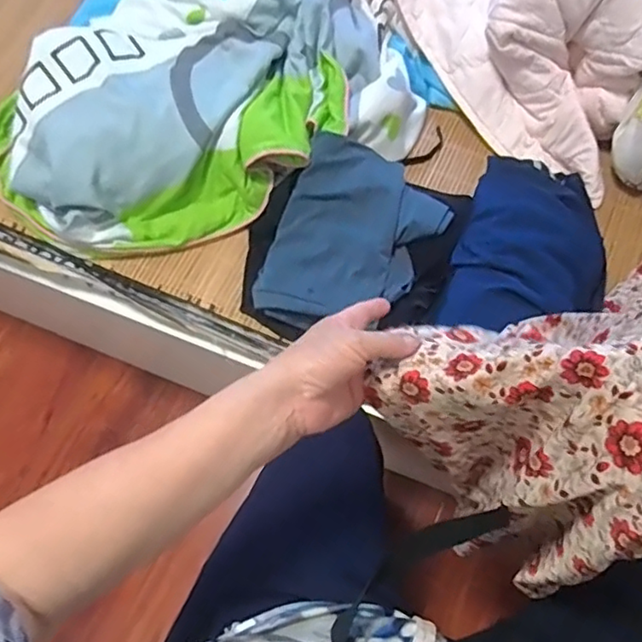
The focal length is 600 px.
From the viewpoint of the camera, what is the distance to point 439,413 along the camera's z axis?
44.0 centimetres

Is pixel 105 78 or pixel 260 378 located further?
pixel 105 78

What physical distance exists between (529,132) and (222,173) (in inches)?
16.81

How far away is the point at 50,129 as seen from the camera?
0.785 meters

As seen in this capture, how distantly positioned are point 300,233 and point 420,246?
156 mm

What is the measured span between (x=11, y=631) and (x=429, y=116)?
0.806 m

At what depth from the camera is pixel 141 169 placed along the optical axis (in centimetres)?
79.4

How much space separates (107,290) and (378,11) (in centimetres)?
54.3

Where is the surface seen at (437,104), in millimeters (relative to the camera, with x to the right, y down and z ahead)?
(176, -312, 898)

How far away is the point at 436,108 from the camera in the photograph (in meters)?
0.898

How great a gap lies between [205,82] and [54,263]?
315mm

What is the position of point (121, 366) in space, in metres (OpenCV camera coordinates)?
(-0.397, 0.099, 1.265)

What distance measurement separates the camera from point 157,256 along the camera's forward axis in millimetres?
834

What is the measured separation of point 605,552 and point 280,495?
353 millimetres

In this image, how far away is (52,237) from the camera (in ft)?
2.822

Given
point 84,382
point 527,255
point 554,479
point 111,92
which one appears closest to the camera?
point 554,479

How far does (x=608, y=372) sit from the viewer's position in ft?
1.142

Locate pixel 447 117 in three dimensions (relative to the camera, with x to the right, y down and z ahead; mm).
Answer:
(189, -294, 895)

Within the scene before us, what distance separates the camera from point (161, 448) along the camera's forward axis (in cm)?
39.8

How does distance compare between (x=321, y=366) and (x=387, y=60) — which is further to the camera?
(x=387, y=60)

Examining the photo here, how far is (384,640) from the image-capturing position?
426 millimetres

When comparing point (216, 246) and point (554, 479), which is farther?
point (216, 246)

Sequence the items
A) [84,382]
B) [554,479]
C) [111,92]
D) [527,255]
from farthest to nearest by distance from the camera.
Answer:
[84,382], [111,92], [527,255], [554,479]
